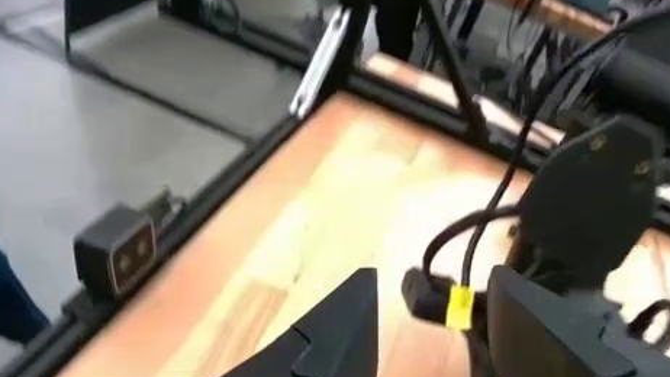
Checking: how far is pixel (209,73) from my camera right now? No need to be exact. 8 feet
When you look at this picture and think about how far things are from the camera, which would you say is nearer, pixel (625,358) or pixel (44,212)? pixel (625,358)
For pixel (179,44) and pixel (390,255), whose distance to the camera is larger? pixel (179,44)
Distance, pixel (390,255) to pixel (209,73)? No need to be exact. 7 feet
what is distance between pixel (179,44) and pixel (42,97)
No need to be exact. 3 feet
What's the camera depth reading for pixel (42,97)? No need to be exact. 6 feet
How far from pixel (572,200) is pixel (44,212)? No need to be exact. 5 feet
